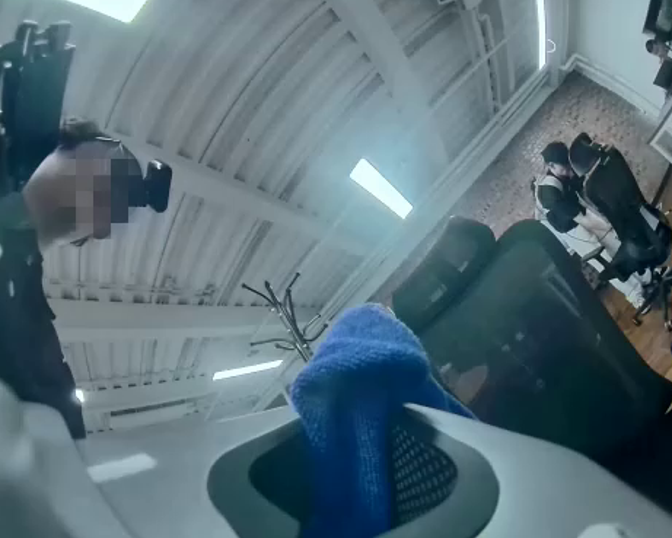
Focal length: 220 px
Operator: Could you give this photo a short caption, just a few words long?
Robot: Blue fabric at work in a tilted office
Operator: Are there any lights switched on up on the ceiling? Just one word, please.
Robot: Yes
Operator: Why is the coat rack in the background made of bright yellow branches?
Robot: It isn't yellow; it's dark.
Operator: From this vantage point, how far off is the cloth at (347, 388) in cm? Just the number.
Robot: 8.3
